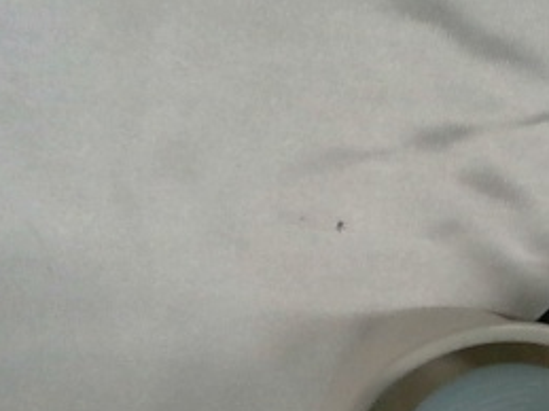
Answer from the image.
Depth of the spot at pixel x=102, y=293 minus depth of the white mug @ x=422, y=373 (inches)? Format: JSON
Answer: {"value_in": 2.3}
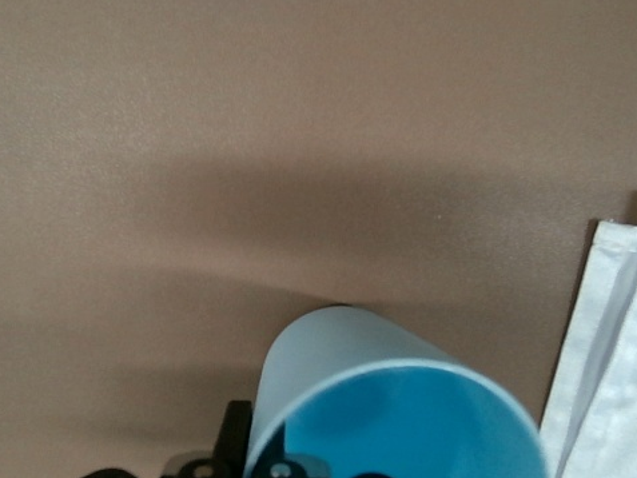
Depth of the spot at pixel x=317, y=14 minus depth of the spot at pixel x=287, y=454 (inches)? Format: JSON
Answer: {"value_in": 2.1}
